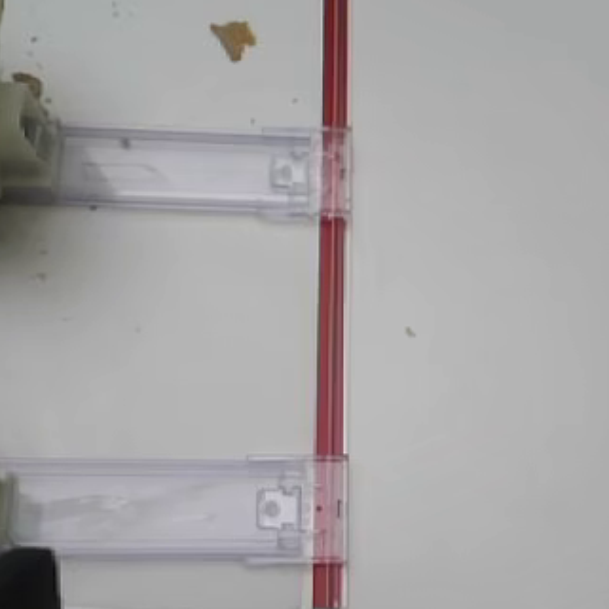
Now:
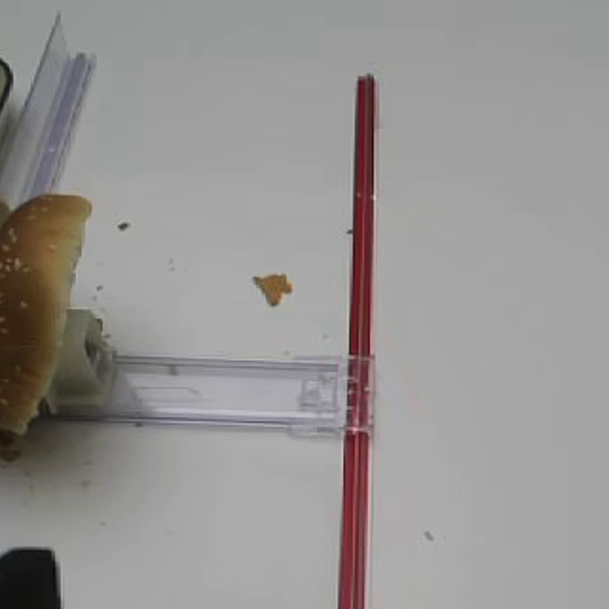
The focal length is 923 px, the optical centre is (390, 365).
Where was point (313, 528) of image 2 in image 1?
[289, 324]
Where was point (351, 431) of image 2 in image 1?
[327, 216]
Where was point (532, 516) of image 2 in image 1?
[517, 310]
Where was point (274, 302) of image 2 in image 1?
[235, 57]
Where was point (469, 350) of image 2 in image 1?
[457, 117]
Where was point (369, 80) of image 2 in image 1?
out of view
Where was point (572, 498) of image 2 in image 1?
[560, 289]
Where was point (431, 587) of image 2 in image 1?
[411, 385]
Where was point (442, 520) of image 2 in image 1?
[424, 315]
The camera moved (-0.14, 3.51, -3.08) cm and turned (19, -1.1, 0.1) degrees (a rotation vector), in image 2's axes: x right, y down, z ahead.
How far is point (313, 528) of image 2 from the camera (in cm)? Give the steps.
Match in image 1: (289, 324)
Lens distortion: small
With the camera's turn undone = (289, 324) rotated by (-19, 1.1, -0.1) degrees = (303, 638)
Parallax in y = 638 − 528 = 110 px
Pixels from centre = 638 − 365 = 273 px
Depth = (focal length × move down − pixels from centre × move ahead) ÷ parallax = (923 × 3.51 − 273 × (-3.08)) ÷ 110 = (3239.73 − (-840.84)) ÷ 110 = 4080.57 ÷ 110 = 37.1 cm
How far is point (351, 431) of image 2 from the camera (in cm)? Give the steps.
Match in image 1: (327, 216)
Lens distortion: small
With the camera's turn undone = (327, 216) rotated by (-19, 1.1, -0.1) degrees = (345, 525)
Parallax in y = 525 − 431 = 94 px
Pixels from centre = 525 − 365 = 160 px
Depth = (focal length × move down − pixels from centre × move ahead) ÷ parallax = (923 × 3.51 − 160 × (-3.08)) ÷ 94 = (3239.73 − (-492.8)) ÷ 94 = 3732.53 ÷ 94 = 39.7 cm
